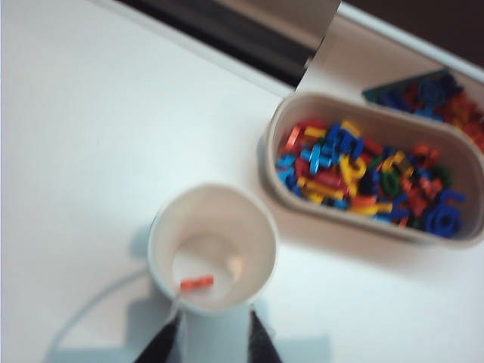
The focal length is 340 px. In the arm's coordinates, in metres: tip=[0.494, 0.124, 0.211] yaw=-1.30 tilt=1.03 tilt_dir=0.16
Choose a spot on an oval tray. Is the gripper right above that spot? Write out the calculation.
Oval tray: at (282, 120)
Spot straight below the gripper: (192, 339)
Gap right in the image ≈ 0.059 m
Gap up in the image ≈ 0.171 m
Image right, in the arm's axes = (cos(yaw), sin(yaw)) = (cos(-1.30), sin(-1.30)) = (0.267, -0.964)
Image up, in the arm's axes = (-sin(yaw), cos(yaw)) = (0.964, 0.267)
Move = gap right * image right + gap up * image up = 0.059 * (0.267, -0.964) + 0.171 * (0.964, 0.267) = (0.181, -0.011) m
New position = tip + move = (0.494, 0.124) + (0.181, -0.011) = (0.675, 0.113) m
Length of the move = sqrt(0.181^2 + (-0.011)^2) = 0.181 m
Lined up (within 0.02 m)? 0.181 >= 0.02, so no
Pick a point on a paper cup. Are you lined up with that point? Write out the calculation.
Paper cup: at (212, 245)
Spot straight below the gripper: (192, 339)
Gap right in the image ≈ 0.009 m
Gap up in the image ≈ 0.066 m
Image right, in the arm's axes = (cos(yaw), sin(yaw)) = (cos(-1.30), sin(-1.30)) = (0.267, -0.964)
Image up, in the arm's axes = (-sin(yaw), cos(yaw)) = (0.964, 0.267)
Move = gap right * image right + gap up * image up = 0.009 * (0.267, -0.964) + 0.066 * (0.964, 0.267) = (0.066, 0.009) m
New position = tip + move = (0.494, 0.124) + (0.066, 0.009) = (0.560, 0.133) m
Length of the move = sqrt(0.066^2 + 0.009^2) = 0.067 m
Lined up (within 0.02 m)? 0.067 >= 0.02, so no
